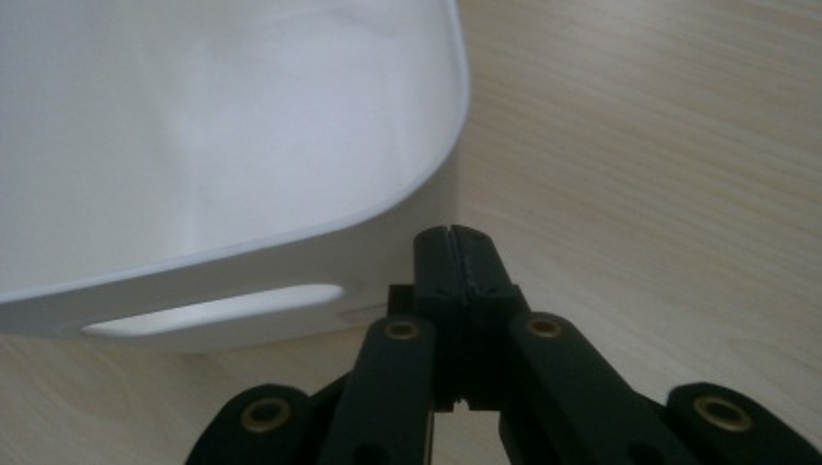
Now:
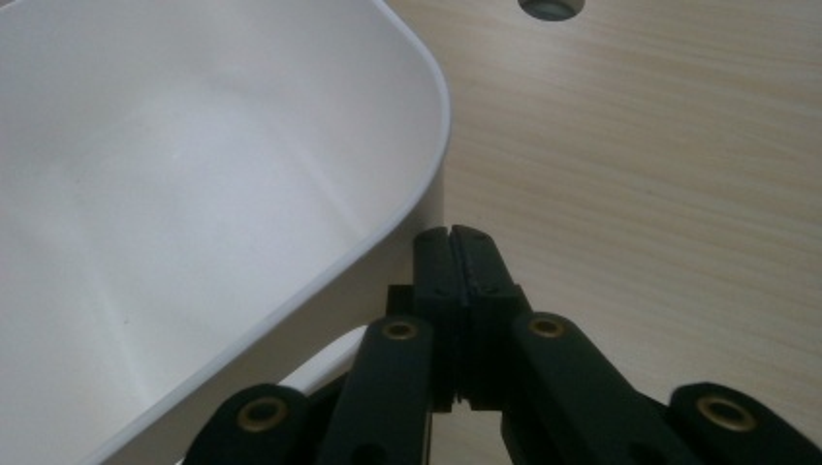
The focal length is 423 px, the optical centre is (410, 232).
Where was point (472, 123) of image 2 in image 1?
[565, 60]
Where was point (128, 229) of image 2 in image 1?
[241, 125]
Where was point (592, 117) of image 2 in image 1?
[690, 64]
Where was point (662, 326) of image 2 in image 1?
[733, 267]
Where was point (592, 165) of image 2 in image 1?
[683, 111]
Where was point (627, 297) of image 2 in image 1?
[701, 236]
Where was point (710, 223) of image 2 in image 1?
[802, 178]
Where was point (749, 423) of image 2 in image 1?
on the gripper
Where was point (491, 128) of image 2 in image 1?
[584, 67]
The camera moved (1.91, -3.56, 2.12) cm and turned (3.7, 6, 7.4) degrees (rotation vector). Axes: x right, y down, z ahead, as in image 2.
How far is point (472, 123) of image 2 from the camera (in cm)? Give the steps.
Match in image 1: (565, 60)
Lens distortion: small
Corrected for the turn = (565, 60) rotated by (-3.7, -6, -7.4) degrees = (493, 81)
Shift in y = 81 − 123 = -42 px
Pixels from centre = 81 − 232 = -151 px
Depth = (focal length × move down − pixels from centre × move ahead) ÷ shift = (423 × (-3.56) − (-151) × 2.12) ÷ (-42) = (-1505.88 − (-320.12)) ÷ (-42) = -1185.76 ÷ (-42) = 28.2 cm
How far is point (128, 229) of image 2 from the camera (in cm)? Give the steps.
Match in image 1: (241, 125)
Lens distortion: small
Corrected for the turn = (241, 125) rotated by (-3.7, -6, -7.4) degrees = (179, 175)
Shift in y = 175 − 229 = -54 px
Pixels from centre = 175 − 232 = -57 px
Depth = (focal length × move down − pixels from centre × move ahead) ÷ shift = (423 × (-3.56) − (-57) × 2.12) ÷ (-54) = (-1505.88 − (-120.84)) ÷ (-54) = -1385.04 ÷ (-54) = 25.6 cm
